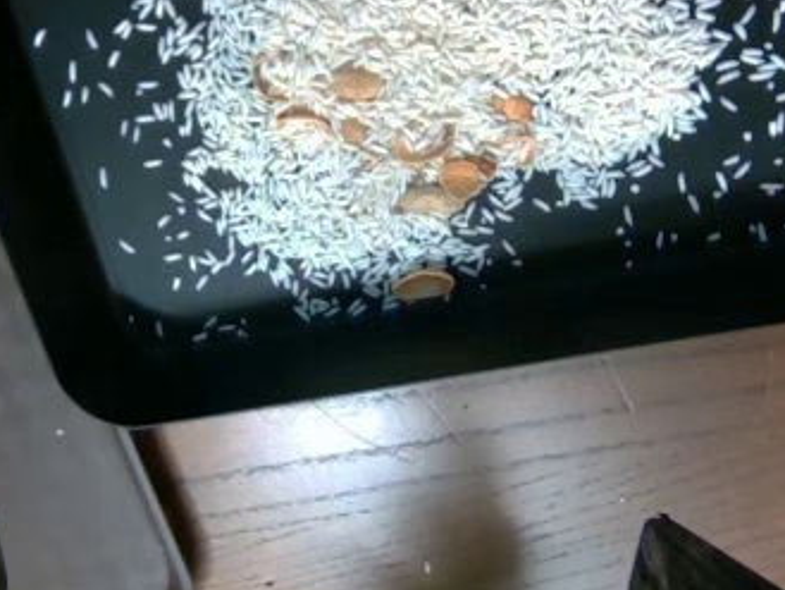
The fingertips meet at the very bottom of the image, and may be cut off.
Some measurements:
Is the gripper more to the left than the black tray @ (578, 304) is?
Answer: yes
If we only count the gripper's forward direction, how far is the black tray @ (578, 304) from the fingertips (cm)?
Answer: 16 centimetres
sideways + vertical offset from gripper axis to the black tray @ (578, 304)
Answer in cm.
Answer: right 9 centimetres, down 4 centimetres
